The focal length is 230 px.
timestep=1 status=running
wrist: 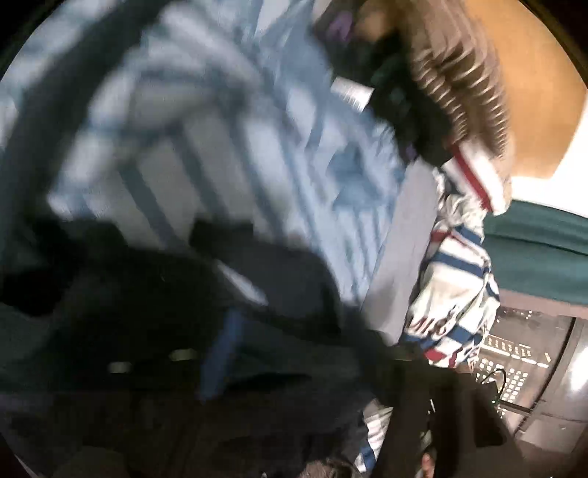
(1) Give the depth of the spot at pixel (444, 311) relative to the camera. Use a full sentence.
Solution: Looking through the camera, the spot at pixel (444, 311) is about 44.9 cm away.
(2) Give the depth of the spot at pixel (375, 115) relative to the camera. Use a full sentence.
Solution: The spot at pixel (375, 115) sits 21.0 cm from the camera.
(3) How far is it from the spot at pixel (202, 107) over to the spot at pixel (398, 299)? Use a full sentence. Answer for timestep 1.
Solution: As the crow flies, the spot at pixel (202, 107) to the spot at pixel (398, 299) is 48.1 cm.
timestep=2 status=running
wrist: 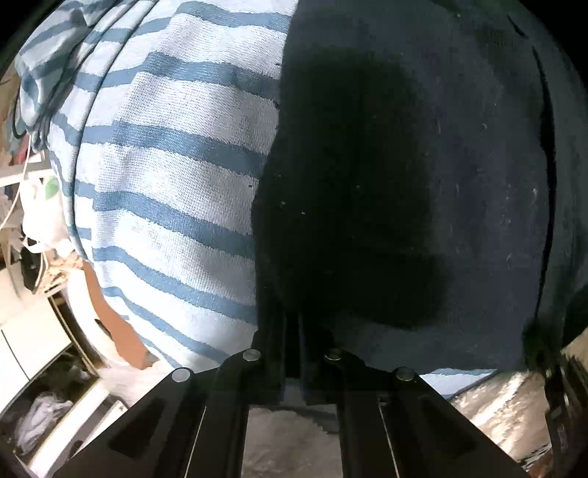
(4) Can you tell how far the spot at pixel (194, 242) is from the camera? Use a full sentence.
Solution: In this image, the depth of the spot at pixel (194, 242) is roughly 11.5 cm.
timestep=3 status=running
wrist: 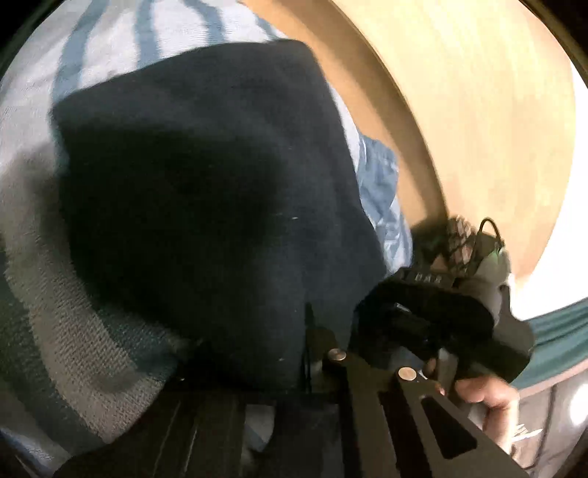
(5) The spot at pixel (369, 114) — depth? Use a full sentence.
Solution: Judging by eye, the spot at pixel (369, 114) is 24.3 cm from the camera.
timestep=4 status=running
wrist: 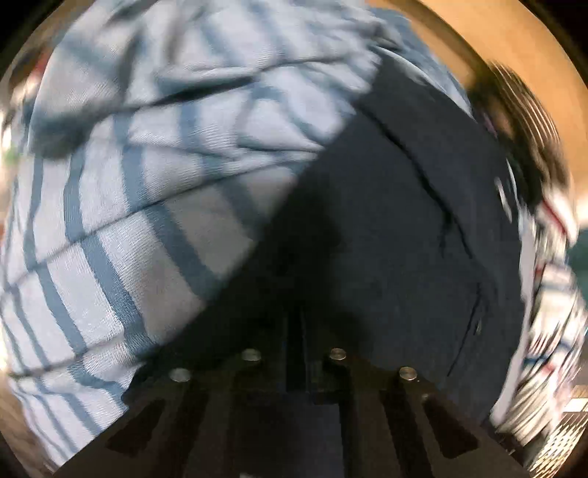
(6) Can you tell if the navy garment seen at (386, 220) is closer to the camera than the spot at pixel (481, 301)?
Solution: Yes
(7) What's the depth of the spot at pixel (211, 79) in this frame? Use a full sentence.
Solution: Along the camera's viewing axis, the spot at pixel (211, 79) is 9.1 cm out.
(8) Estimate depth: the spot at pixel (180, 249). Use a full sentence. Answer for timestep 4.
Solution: The depth of the spot at pixel (180, 249) is 9.7 cm.
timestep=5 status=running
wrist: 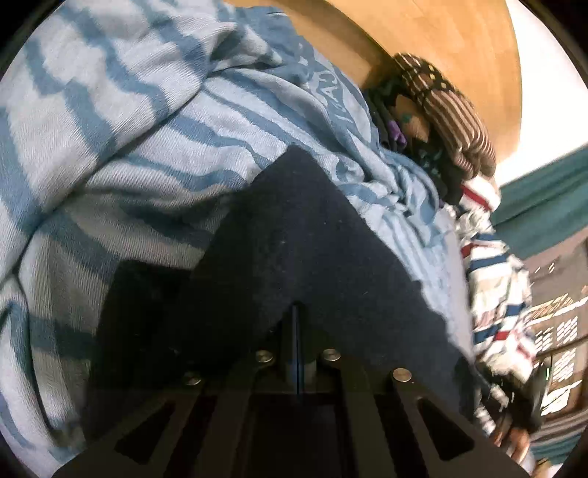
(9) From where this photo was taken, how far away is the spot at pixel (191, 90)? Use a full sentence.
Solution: From the viewpoint of this photo, the spot at pixel (191, 90) is 9.9 cm away.
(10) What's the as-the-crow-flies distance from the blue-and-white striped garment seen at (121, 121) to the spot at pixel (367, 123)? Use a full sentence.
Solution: The actual distance between the blue-and-white striped garment seen at (121, 121) and the spot at pixel (367, 123) is close to 29.7 cm.
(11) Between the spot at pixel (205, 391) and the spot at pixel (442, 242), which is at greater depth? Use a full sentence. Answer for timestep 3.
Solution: When the spot at pixel (205, 391) and the spot at pixel (442, 242) are compared by camera distance, the farther is the spot at pixel (442, 242).
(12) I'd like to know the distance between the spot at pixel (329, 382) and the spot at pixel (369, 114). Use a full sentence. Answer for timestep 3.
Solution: As the crow flies, the spot at pixel (329, 382) to the spot at pixel (369, 114) is 29.6 cm.
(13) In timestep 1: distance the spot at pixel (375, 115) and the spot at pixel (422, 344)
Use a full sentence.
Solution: The 3D distance between the spot at pixel (375, 115) and the spot at pixel (422, 344) comes to 52.6 cm.
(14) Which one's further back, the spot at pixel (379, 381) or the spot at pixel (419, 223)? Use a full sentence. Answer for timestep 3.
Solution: Of the spot at pixel (379, 381) and the spot at pixel (419, 223), the one sitting further away is the spot at pixel (419, 223).
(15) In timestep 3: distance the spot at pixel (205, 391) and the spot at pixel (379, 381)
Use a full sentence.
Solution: Between the spot at pixel (205, 391) and the spot at pixel (379, 381), the distance is 6.4 cm.
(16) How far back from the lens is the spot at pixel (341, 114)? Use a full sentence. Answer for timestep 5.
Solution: Judging by eye, the spot at pixel (341, 114) is 23.0 cm from the camera.
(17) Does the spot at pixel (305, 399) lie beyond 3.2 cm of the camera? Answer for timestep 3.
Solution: Yes
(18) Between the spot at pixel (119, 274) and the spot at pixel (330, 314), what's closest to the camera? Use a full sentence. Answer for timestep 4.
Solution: Of the two, the spot at pixel (119, 274) and the spot at pixel (330, 314), the one nearest the camera is the spot at pixel (119, 274).
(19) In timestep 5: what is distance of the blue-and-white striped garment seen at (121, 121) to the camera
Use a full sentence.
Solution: The blue-and-white striped garment seen at (121, 121) sits 6.7 cm from the camera.
